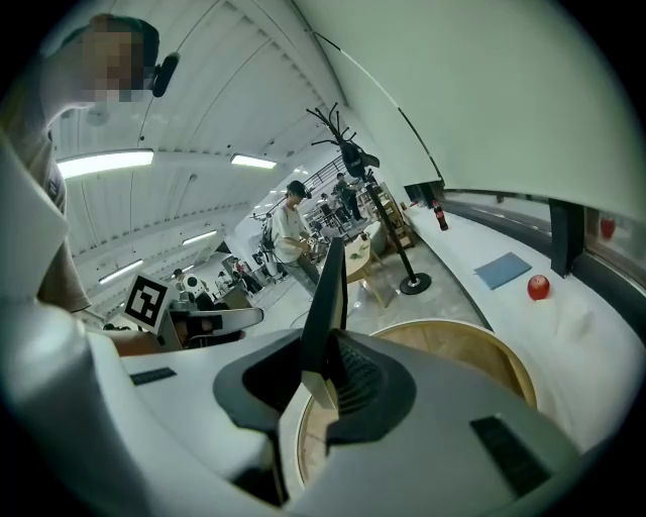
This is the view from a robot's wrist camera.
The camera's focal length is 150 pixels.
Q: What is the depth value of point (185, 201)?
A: roughly 2.43 m
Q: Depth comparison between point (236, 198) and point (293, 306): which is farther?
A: point (236, 198)
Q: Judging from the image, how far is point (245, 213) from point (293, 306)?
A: roughly 3.44 m
